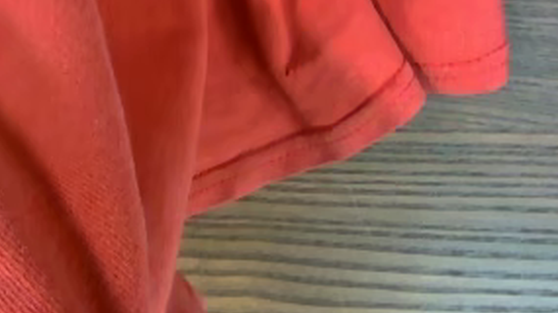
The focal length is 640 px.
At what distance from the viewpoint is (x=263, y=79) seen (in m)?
0.237

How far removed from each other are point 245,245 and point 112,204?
140 millimetres

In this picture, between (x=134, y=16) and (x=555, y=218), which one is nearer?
(x=134, y=16)

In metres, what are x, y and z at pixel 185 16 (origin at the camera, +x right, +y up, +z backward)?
(-0.033, 0.049, -0.219)

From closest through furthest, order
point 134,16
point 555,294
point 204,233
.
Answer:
point 134,16 → point 204,233 → point 555,294

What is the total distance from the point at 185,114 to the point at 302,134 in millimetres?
52

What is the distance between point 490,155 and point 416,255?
4.8 cm

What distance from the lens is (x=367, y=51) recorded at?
23.2 cm

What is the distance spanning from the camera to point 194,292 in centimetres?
26.1

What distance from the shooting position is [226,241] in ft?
0.855

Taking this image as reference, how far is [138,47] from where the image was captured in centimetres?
21.4

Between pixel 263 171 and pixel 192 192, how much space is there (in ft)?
0.092

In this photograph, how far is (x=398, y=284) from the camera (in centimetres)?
27.6

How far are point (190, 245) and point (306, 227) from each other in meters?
0.047

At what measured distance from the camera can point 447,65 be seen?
0.235 m

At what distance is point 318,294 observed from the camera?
272 mm

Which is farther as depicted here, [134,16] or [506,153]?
[506,153]

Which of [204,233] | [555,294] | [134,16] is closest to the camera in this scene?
[134,16]

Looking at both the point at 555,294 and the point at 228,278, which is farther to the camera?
the point at 555,294

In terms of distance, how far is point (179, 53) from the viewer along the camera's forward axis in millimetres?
218

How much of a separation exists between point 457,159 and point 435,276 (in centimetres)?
4.9

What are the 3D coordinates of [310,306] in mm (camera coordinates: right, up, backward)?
(12, -62, -273)

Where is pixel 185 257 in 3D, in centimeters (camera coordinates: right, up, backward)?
(-3.9, -4.1, -25.9)
